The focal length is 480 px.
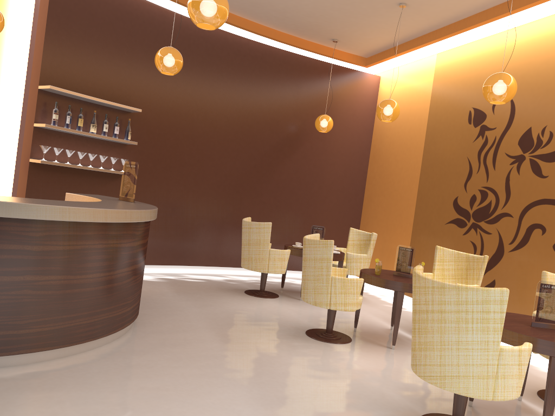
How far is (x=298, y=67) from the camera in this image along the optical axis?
8.17 m

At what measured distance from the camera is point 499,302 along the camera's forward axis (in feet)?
8.84

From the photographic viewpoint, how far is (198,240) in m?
7.55

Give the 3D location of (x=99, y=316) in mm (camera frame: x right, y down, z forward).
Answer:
(-1356, 830, 3671)

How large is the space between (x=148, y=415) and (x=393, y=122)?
6.71 m

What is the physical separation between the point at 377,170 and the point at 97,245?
5.99m

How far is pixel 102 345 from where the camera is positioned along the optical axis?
3803 mm

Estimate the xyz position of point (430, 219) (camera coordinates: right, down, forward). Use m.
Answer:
(2.27, 0.16, 7.13)

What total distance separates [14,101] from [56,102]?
932 mm

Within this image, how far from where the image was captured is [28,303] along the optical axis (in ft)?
10.5

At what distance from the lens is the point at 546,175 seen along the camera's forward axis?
5413 millimetres

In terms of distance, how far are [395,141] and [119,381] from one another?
627 cm

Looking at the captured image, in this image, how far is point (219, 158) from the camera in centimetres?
761

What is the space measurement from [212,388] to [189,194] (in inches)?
175

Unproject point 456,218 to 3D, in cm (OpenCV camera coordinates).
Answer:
(247, 14, 663)

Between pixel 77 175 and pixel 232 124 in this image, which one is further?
pixel 232 124

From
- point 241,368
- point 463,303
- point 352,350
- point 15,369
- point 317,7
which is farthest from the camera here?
point 317,7

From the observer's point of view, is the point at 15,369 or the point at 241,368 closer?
the point at 15,369

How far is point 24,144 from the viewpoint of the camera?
18.9ft

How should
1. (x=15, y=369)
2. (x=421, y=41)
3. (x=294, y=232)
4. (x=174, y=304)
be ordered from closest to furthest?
(x=15, y=369) < (x=174, y=304) < (x=421, y=41) < (x=294, y=232)

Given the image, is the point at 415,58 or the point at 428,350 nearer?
the point at 428,350

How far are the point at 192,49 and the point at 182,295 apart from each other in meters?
3.67

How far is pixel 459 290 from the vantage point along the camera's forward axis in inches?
109
